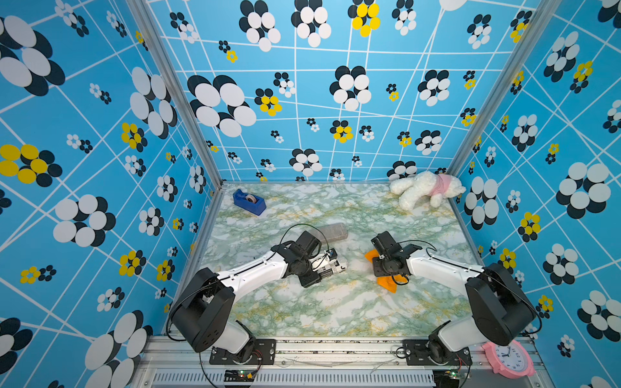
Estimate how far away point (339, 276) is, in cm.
91.5
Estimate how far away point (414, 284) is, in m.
0.896
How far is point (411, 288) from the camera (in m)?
0.882
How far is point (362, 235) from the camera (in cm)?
103.3
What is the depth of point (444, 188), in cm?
107.6
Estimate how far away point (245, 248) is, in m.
0.997
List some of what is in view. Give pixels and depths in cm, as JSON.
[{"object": "blue tape dispenser", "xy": [255, 205], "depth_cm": 106.4}, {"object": "white plush toy pink shirt", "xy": [437, 186], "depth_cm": 107.8}]
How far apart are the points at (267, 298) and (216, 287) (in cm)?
42.8
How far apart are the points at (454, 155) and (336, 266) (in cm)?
79.2
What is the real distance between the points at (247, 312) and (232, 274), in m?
0.426
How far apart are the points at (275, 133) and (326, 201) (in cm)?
39.4
